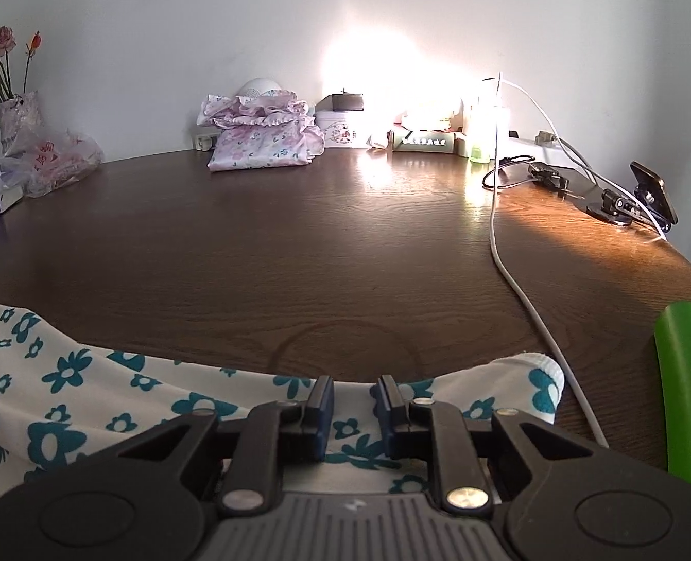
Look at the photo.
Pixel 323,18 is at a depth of 59.0 centimeters.
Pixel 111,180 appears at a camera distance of 58.2 centimeters.
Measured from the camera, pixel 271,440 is 7.5 centimeters away.
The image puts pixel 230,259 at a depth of 29.8 centimeters.
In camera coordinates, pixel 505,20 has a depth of 53.9 centimeters.
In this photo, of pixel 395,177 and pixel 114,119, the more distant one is pixel 114,119.
